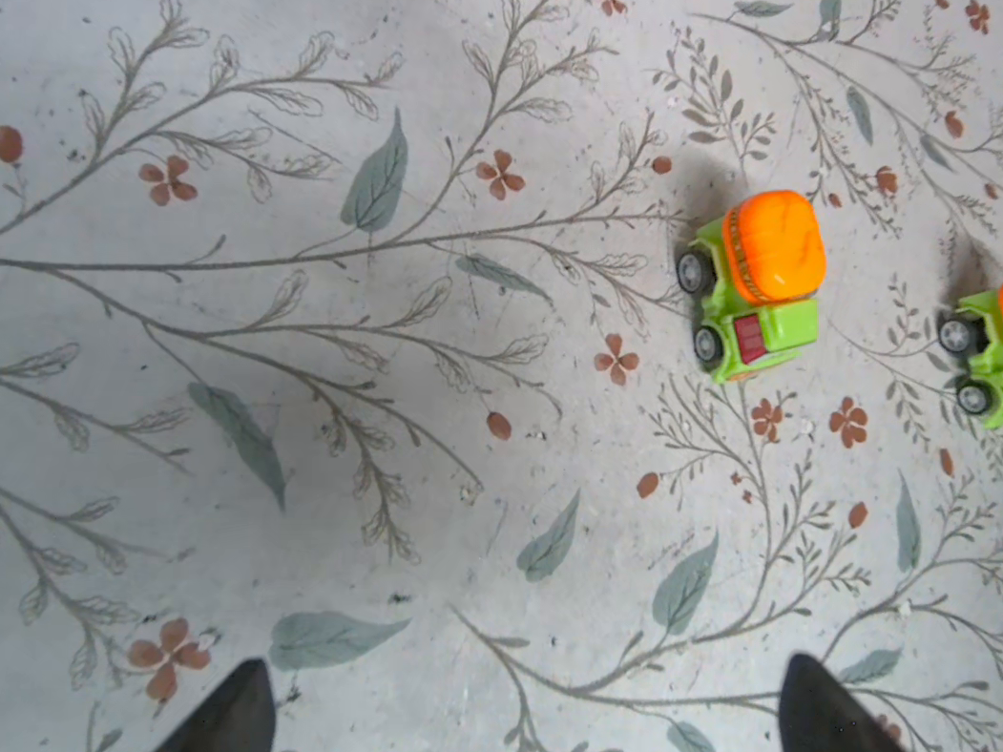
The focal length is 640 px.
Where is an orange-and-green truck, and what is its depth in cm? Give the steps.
Position in the image: (750, 265)
Edge pixels: (737, 206), (774, 365)
Apparent span = √((774 - 737)² + (365 - 206)²) = 163 px
Real span ≈ 4.5 cm
Distance = focal length × real span / apparent span = 640 × 4.5 / 163 = 17.7 cm
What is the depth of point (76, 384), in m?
0.144
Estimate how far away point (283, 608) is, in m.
0.152
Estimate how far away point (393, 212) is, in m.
0.177
